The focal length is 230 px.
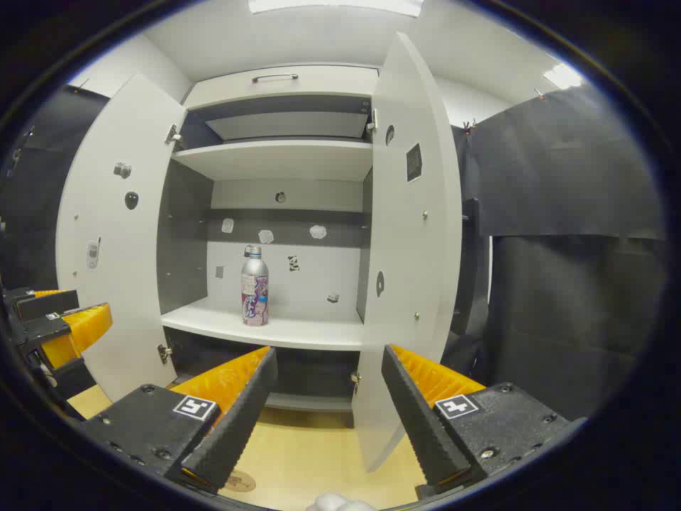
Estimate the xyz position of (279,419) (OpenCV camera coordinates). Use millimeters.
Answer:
(-156, 499, 443)

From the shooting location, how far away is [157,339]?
343 millimetres

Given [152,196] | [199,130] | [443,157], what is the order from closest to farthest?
[443,157]
[152,196]
[199,130]

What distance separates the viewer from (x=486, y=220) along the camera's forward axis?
94.0cm

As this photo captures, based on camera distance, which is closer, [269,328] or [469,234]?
[469,234]

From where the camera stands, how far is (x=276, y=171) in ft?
1.936

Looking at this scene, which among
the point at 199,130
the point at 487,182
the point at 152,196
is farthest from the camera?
the point at 487,182

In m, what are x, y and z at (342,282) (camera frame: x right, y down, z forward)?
(0.006, 0.094, 0.690)

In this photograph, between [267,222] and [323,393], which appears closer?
[323,393]

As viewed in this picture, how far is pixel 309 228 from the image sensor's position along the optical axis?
0.679 metres

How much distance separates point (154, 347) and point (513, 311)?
4.011ft

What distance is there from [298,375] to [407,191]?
58.8 centimetres

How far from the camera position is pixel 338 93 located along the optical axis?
1.266 feet

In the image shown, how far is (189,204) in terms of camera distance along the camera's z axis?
50.8 centimetres

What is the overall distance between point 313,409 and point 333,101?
2.752 feet

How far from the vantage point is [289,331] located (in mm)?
458

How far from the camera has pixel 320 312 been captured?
2.095 feet

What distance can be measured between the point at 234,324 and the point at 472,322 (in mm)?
1045

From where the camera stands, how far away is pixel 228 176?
0.605 metres

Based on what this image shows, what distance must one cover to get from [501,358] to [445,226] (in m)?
1.022

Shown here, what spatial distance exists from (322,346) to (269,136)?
0.733m

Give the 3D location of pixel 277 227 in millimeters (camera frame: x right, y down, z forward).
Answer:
(-193, -98, 672)
